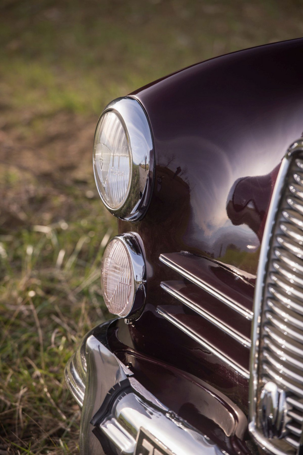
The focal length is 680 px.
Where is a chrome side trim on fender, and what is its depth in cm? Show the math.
Pixel: (208, 288)
Endpoints: (159, 256), (251, 317)
Apparent span = √((251 - 159)² + (317 - 256)²) = 110 px
Real span ≈ 17.0 cm
Distance = focal length · real span / apparent span = 680 · 17.0 / 110 = 105.1 cm
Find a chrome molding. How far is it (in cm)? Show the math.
Pixel: (137, 157)
Endpoints: (131, 97), (137, 220)
Apparent span = √((137 - 131)² + (220 - 97)²) = 123 px
Real span ≈ 21.0 cm
Distance = focal length · real span / apparent span = 680 · 21.0 / 123 = 116.1 cm
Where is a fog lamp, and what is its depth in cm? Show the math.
Pixel: (123, 275)
Endpoints: (123, 234), (123, 316)
Apparent span = 316 - 234 = 82 px
Real span ≈ 14.7 cm
Distance = focal length · real span / apparent span = 680 · 14.7 / 82 = 121.9 cm
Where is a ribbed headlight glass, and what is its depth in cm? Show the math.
Pixel: (112, 160)
Endpoints: (110, 111), (115, 209)
Apparent span = √((115 - 110)² + (209 - 111)²) = 98 px
Real span ≈ 17.4 cm
Distance = focal length · real span / apparent span = 680 · 17.4 / 98 = 120.7 cm
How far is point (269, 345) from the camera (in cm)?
95.8
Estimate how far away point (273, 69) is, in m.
1.174
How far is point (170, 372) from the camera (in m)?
1.157
